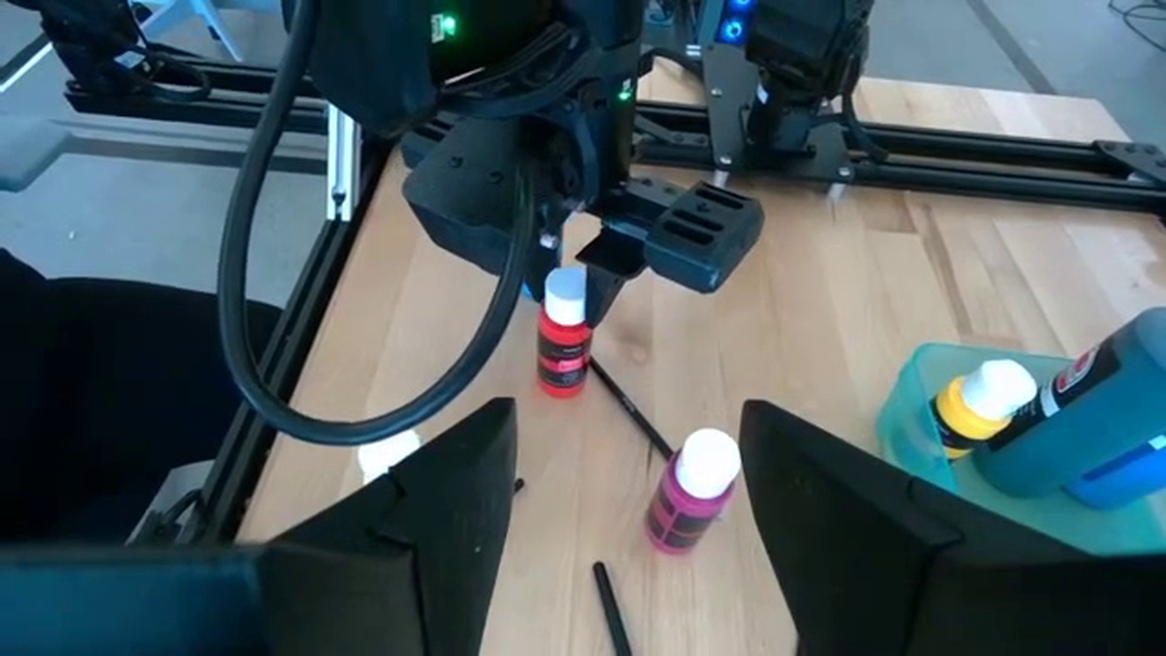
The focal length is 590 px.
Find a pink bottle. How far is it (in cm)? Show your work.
Location: (695, 492)
Edges: (663, 472), (720, 510)
Apparent size = sqrt((720 - 663)^2 + (510 - 472)^2) = 69 px
Real size ≈ 3.2 cm
Distance from the camera = focal length * real size / apparent size = 590 * 3.2 / 69 = 27.4 cm
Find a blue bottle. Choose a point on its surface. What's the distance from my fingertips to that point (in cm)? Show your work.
Where the fingertips would meet: pixel (637, 424), depth ≈ 10.9 cm
Blue bottle: pixel (1095, 412), depth ≈ 30.5 cm
Ahead = object depth - fingertip depth = 30.5 - 10.9 = 19.6 cm
Right of the fingertips ≈ 25.9 cm
Down from the fingertips ≈ 2.8 cm
Total distance = sqrt(ahead^2 + right^2 + down^2) = sqrt(19.6^2 + 25.9^2 + 2.8^2) = 32.6 cm
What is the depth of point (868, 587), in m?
0.068
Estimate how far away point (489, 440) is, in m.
0.084
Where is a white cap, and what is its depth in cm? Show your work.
Location: (711, 456)
Edges: (688, 493), (726, 435)
Apparent size = sqrt((726 - 688)^2 + (493 - 435)^2) = 69 px
Real size ≈ 3.2 cm
Distance from the camera = focal length * real size / apparent size = 590 * 3.2 / 69 = 27.4 cm
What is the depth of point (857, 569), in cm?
7.0
